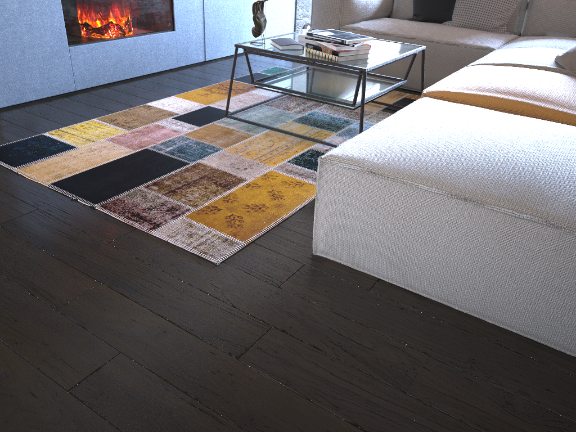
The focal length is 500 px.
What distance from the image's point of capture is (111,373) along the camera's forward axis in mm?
1172

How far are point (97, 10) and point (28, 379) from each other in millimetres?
2592

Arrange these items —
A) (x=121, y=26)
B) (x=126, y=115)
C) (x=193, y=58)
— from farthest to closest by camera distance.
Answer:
(x=193, y=58), (x=121, y=26), (x=126, y=115)

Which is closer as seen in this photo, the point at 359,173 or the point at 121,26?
the point at 359,173

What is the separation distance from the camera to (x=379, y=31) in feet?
11.5

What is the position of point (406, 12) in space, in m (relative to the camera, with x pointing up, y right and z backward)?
(1.65, 0.95, -3.99)

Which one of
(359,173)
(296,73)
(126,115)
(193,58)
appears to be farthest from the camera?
(193,58)

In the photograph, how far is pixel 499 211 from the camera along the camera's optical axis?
1.25 metres

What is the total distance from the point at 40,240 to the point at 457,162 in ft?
4.38

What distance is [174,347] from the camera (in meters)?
1.26

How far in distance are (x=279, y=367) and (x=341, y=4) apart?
3056 millimetres

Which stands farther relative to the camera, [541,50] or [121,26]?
[121,26]

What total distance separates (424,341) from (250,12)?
3643mm

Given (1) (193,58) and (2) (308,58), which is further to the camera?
(1) (193,58)

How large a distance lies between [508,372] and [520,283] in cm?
22

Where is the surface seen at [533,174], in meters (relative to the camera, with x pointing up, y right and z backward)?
(0.12, 0.66, -1.34)

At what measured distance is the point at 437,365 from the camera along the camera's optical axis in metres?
1.25

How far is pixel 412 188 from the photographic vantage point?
4.48 ft

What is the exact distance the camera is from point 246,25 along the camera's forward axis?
4240 millimetres

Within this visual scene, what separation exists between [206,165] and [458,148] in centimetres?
114

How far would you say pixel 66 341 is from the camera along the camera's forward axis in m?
1.26

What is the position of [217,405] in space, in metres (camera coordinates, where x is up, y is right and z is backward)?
(-0.41, -0.16, -1.11)

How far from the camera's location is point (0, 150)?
7.38 ft
